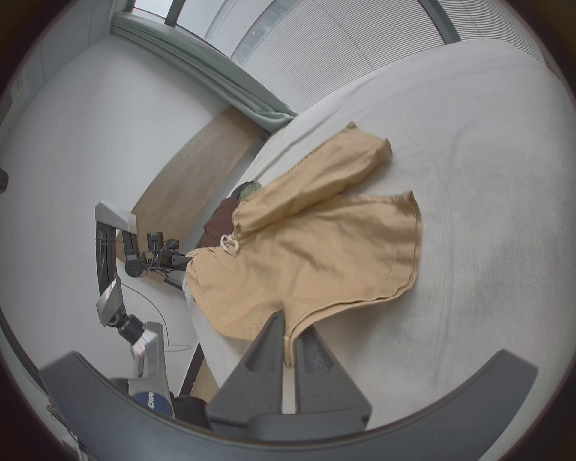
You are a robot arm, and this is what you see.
Tell me the distance between the camera and the point at (308, 131). Use cm. Leave out the unit. Answer: 56
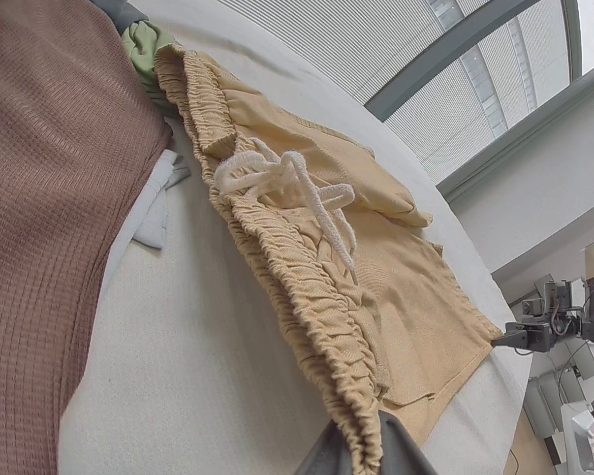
Tell me the distance between the camera and the point at (356, 460). Use cm. Leave out the unit. Answer: 5
